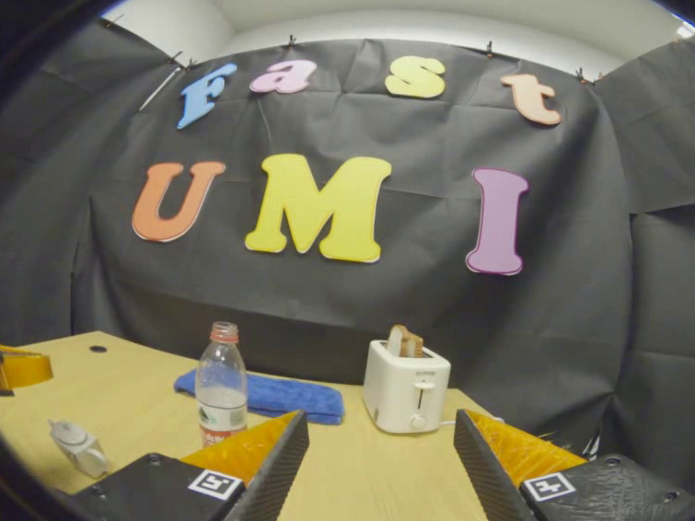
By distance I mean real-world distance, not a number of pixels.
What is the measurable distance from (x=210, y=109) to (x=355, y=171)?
71.3cm

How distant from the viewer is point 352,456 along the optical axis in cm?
37.0

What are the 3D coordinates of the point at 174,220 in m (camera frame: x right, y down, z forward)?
(-0.556, -0.154, 0.818)

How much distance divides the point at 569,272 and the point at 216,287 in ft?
3.074

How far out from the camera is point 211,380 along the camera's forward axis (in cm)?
26.7

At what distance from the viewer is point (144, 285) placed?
781 millimetres

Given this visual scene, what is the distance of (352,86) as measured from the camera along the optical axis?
0.837 m

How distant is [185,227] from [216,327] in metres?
0.654

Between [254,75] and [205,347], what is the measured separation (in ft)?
3.695

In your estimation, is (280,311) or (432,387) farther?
(280,311)

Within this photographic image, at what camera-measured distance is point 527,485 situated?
51 mm

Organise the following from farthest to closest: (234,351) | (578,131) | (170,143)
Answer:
(170,143) > (578,131) > (234,351)

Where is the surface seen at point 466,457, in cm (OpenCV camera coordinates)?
(5.4, 10.8, 10.4)

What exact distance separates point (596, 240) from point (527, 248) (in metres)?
0.217

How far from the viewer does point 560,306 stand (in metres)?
0.597

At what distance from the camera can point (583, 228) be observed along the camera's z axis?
0.594 metres

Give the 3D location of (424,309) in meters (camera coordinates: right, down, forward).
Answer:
(0.187, 0.136, 0.692)

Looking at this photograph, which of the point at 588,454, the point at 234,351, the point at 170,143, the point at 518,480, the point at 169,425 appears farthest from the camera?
the point at 170,143

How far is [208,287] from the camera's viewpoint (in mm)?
754

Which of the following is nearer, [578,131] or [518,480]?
[518,480]

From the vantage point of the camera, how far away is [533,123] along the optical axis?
67.3 cm

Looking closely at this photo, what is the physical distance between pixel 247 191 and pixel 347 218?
31.9 cm

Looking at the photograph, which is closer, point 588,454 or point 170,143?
point 588,454
